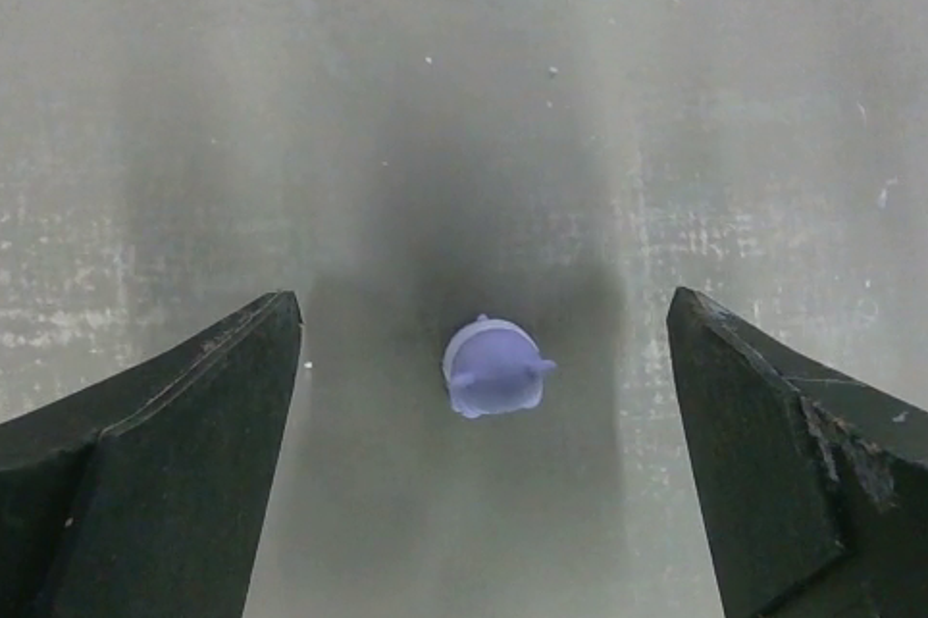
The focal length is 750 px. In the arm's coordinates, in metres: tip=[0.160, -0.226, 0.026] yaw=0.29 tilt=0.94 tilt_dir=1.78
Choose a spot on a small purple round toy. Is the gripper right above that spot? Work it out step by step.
Small purple round toy: at (493, 366)
Spot straight below the gripper: (472, 306)
Error right in the image ≈ 0.003 m
Error up in the image ≈ -0.011 m
Image right, in the arm's axes = (cos(yaw), sin(yaw)) = (cos(0.29), sin(0.29)) = (0.958, 0.286)
Image up, in the arm's axes = (-sin(yaw), cos(yaw)) = (-0.286, 0.958)
Move = error right × image right + error up × image up = 0.003 × (0.958, 0.286) + (-0.011) × (-0.286, 0.958) = (0.006, -0.010) m
Target = tip + move = (0.160, -0.226) + (0.006, -0.010) = (0.166, -0.236) m
Distance to move = √(0.006² + (-0.010)²) = 0.012 m
Lined up (within 0.02 m)? 0.012 < 0.02, so yes
